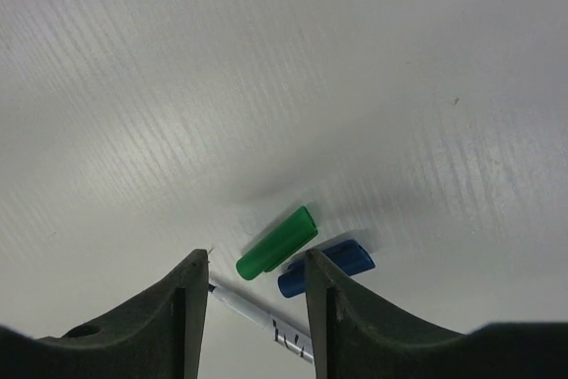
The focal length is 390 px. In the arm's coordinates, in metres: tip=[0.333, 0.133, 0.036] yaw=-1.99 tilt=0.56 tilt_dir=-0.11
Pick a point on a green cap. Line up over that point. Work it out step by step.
Green cap: at (277, 244)
Spot straight below the gripper: (264, 238)
Gap right in the image ≈ 0.006 m
Gap up in the image ≈ -0.001 m
Image right, in the arm's axes = (cos(yaw), sin(yaw)) = (cos(-1.99), sin(-1.99)) = (-0.407, -0.913)
Image up, in the arm's axes = (-sin(yaw), cos(yaw)) = (0.913, -0.407)
Move = gap right · image right + gap up · image up = 0.006 · (-0.407, -0.913) + (-0.001) · (0.913, -0.407) = (-0.003, -0.005) m
Target = tip + move = (0.333, 0.133) + (-0.003, -0.005) = (0.330, 0.128) m
Length of the move = √((-0.003)² + (-0.005)²) = 0.006 m
Lined up before moving (within 0.02 m)? 0.006 < 0.02, so yes
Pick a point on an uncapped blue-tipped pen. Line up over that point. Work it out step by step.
Uncapped blue-tipped pen: at (256, 315)
Spot straight below the gripper: (264, 238)
Gap right in the image ≈ -0.005 m
Gap up in the image ≈ -0.044 m
Image right, in the arm's axes = (cos(yaw), sin(yaw)) = (cos(-1.99), sin(-1.99)) = (-0.407, -0.913)
Image up, in the arm's axes = (-sin(yaw), cos(yaw)) = (0.913, -0.407)
Move = gap right · image right + gap up · image up = -0.005 · (-0.407, -0.913) + (-0.044) · (0.913, -0.407) = (-0.038, 0.022) m
Target = tip + move = (0.333, 0.133) + (-0.038, 0.022) = (0.295, 0.155) m
Length of the move = √((-0.038)² + 0.022²) = 0.044 m
Lined up before moving (within 0.02 m)? 0.044 ≥ 0.02, so no
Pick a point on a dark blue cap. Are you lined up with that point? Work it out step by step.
Dark blue cap: at (351, 258)
Spot straight below the gripper: (264, 238)
Gap right in the image ≈ 0.036 m
Gap up in the image ≈ -0.006 m
Image right, in the arm's axes = (cos(yaw), sin(yaw)) = (cos(-1.99), sin(-1.99)) = (-0.407, -0.913)
Image up, in the arm's axes = (-sin(yaw), cos(yaw)) = (0.913, -0.407)
Move = gap right · image right + gap up · image up = 0.036 · (-0.407, -0.913) + (-0.006) · (0.913, -0.407) = (-0.020, -0.030) m
Target = tip + move = (0.333, 0.133) + (-0.020, -0.030) = (0.313, 0.103) m
Length of the move = √((-0.020)² + (-0.030)²) = 0.036 m
Lined up (within 0.02 m)? 0.036 ≥ 0.02, so no
